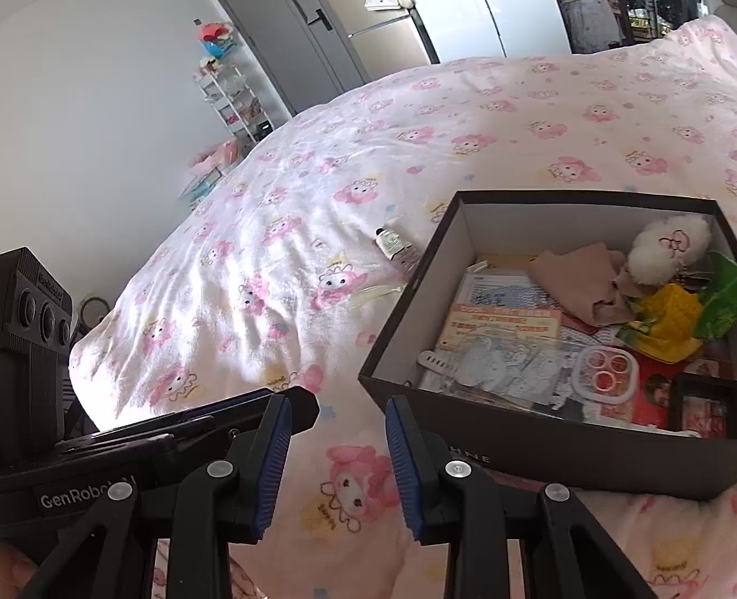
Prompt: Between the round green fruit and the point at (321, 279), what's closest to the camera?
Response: Not in view

